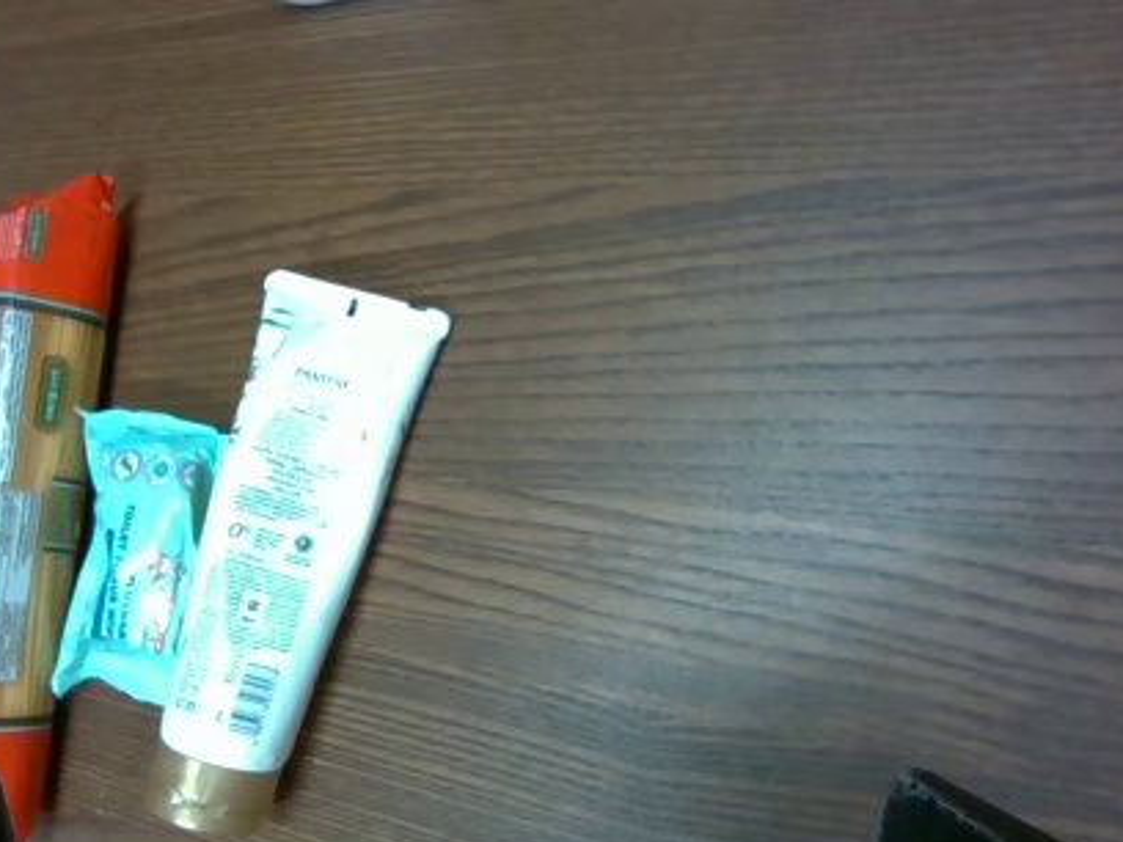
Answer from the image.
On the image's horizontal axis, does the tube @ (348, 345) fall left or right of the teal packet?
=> right
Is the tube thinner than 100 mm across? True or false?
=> true
